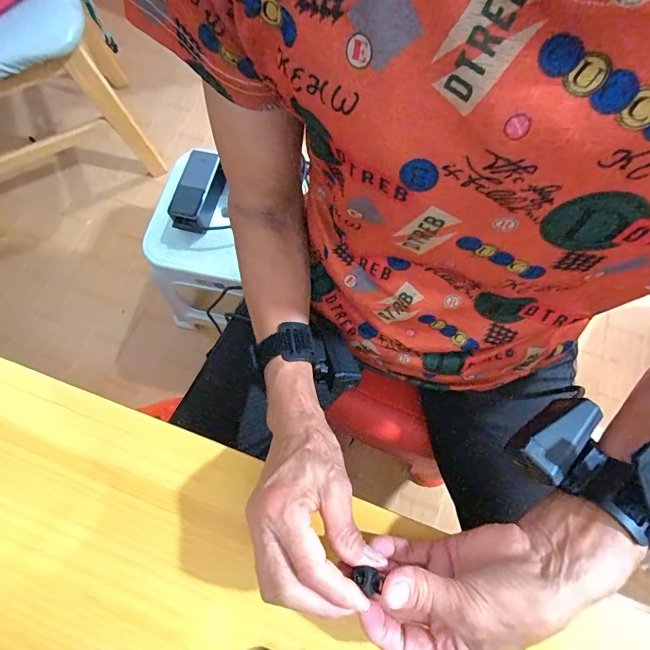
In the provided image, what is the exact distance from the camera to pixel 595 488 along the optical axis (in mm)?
244

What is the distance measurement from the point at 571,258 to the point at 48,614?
41.5 centimetres

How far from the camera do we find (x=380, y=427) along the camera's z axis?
1.643ft

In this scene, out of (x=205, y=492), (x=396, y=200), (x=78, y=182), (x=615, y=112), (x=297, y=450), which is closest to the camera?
(x=615, y=112)

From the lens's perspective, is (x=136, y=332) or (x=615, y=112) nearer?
(x=615, y=112)

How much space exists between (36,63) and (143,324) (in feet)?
1.510

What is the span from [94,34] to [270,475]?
3.380 ft

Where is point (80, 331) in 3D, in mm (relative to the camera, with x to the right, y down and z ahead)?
(-488, 14, 777)

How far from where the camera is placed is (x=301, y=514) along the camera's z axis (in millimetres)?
238

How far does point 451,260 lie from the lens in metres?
0.249

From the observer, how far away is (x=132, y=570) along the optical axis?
286 millimetres

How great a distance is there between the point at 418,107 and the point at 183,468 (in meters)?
0.295

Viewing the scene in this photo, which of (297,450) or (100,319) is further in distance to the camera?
(100,319)

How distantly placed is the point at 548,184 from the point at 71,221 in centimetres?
95.2

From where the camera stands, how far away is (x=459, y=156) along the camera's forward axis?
0.174 meters

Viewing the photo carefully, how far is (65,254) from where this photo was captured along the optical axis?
0.826 meters

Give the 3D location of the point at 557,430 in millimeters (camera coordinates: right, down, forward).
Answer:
(151, 69, 254)

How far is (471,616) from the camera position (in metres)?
0.216

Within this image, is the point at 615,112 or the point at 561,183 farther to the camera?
the point at 561,183

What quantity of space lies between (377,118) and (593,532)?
25.8 cm

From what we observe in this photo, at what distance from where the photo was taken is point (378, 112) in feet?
0.564

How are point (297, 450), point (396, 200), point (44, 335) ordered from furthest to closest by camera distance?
point (44, 335) > point (297, 450) > point (396, 200)

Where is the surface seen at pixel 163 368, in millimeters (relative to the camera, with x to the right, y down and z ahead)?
(-328, 87, 792)
